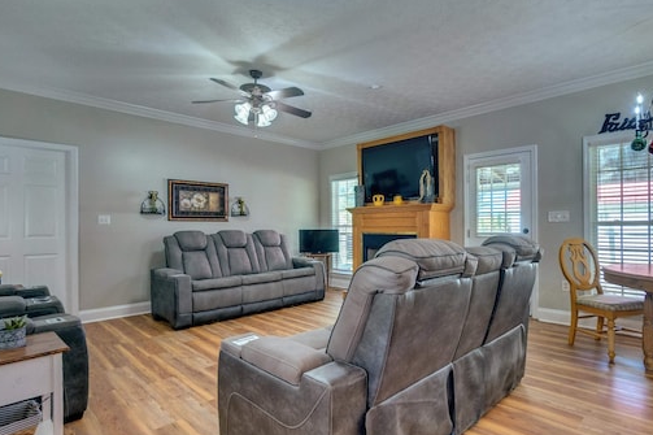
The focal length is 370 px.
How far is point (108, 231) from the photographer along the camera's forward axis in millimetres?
4688

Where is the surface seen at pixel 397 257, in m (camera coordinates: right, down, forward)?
(0.28, 0.15, 1.37)

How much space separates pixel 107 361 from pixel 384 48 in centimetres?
351

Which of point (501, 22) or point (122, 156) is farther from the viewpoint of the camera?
point (122, 156)

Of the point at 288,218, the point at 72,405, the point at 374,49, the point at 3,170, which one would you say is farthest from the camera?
the point at 288,218

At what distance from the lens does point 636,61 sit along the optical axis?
3238mm

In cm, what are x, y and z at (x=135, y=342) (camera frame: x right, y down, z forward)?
(-183, 121, 368)

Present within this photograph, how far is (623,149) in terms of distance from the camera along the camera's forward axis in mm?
3469

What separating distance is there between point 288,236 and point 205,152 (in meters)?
1.92

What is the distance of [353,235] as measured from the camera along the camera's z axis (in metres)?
5.79

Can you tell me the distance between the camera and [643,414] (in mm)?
1984

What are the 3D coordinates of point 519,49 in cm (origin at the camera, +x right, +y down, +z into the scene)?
(168, -145, 310)

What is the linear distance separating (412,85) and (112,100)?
3.52 m

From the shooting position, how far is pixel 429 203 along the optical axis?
4.79 m

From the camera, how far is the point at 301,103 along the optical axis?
15.2 feet

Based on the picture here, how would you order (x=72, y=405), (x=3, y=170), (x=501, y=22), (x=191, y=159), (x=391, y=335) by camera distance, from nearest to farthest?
(x=391, y=335) → (x=72, y=405) → (x=501, y=22) → (x=3, y=170) → (x=191, y=159)

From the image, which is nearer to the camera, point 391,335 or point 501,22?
point 391,335

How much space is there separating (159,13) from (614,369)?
4.26m

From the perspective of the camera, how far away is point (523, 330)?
7.92 feet

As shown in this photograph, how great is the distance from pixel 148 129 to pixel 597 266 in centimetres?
541

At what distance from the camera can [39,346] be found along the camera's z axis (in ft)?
6.02

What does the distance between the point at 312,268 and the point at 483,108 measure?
10.3 feet

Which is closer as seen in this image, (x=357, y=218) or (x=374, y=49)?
(x=374, y=49)
